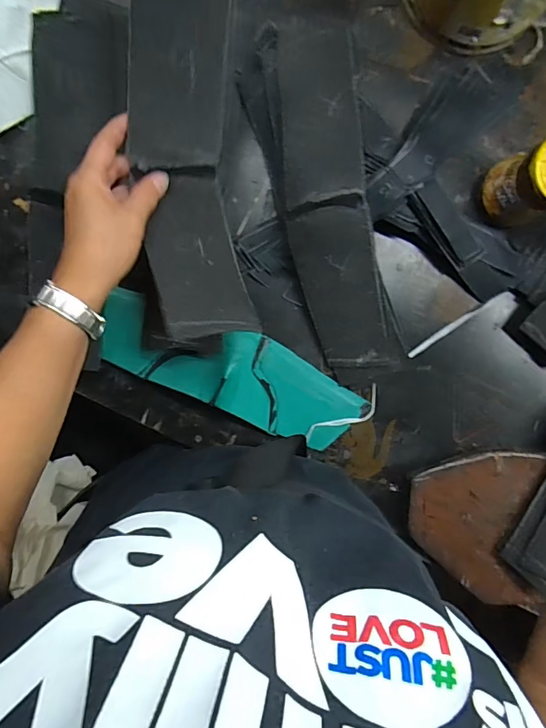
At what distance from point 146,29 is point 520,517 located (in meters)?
0.57

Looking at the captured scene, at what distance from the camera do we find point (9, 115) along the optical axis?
1.429 feet

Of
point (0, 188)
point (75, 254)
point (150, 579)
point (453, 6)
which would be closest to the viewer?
point (150, 579)

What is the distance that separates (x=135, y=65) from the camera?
348 mm

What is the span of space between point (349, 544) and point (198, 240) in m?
0.26

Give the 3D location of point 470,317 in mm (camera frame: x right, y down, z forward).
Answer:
(210, -50, 482)

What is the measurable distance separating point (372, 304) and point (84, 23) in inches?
14.72

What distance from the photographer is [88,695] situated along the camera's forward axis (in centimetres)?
14.6

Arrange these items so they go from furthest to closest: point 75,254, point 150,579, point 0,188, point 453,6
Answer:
point 0,188
point 453,6
point 75,254
point 150,579

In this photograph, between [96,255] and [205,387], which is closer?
[96,255]

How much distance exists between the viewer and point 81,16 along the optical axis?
416mm

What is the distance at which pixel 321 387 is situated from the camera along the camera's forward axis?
48.5 cm

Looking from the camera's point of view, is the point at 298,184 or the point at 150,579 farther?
the point at 298,184

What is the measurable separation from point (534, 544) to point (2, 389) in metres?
0.52

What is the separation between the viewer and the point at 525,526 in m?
0.48

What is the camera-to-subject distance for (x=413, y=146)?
1.339ft

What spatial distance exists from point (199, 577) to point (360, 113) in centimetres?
40.4

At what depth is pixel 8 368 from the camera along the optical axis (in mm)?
327

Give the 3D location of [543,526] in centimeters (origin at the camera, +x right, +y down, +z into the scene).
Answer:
(28.3, 17.0, 47.4)

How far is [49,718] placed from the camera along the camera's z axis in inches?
5.52

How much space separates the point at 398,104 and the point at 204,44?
20.7 centimetres

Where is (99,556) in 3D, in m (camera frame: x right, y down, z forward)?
(-0.076, 0.084, 0.199)

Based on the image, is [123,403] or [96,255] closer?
[96,255]
